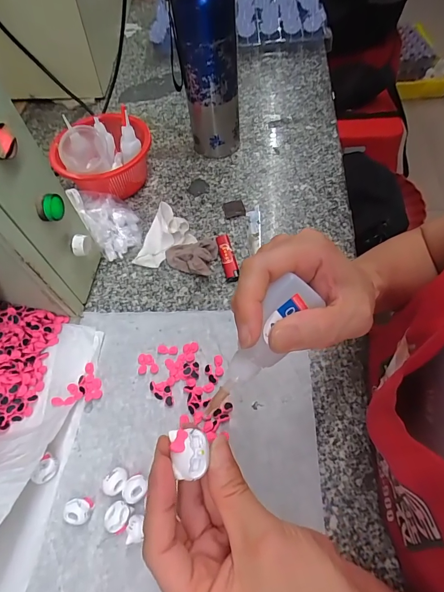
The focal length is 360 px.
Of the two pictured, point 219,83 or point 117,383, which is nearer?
point 117,383

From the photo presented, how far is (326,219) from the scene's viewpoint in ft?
1.713

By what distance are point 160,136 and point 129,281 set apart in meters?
0.314

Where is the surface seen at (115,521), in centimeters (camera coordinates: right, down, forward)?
(-9.8, 20.7, 33.1)

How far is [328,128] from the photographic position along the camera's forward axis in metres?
0.625

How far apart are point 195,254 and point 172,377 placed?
0.165 meters

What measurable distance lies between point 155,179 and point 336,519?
1.723ft

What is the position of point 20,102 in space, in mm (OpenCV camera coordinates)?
(-414, -398, 730)

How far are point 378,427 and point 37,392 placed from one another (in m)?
0.351

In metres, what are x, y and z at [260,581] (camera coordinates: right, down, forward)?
(0.017, 0.130, 0.165)

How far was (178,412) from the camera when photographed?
395 millimetres

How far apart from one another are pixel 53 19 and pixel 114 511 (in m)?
0.751

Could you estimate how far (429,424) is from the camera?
22.7 cm

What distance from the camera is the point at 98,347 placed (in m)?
0.437

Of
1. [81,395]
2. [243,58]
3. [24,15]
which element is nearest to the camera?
[81,395]

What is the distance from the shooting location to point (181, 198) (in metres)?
0.567

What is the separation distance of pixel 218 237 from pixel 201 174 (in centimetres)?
14.6

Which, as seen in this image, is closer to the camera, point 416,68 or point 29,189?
point 29,189

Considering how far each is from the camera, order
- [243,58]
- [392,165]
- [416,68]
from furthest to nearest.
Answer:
1. [416,68]
2. [392,165]
3. [243,58]

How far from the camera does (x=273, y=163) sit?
23.27 inches

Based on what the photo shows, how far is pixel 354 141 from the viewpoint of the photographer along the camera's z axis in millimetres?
994

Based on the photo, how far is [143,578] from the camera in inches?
12.65

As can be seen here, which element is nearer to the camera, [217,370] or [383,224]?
[217,370]
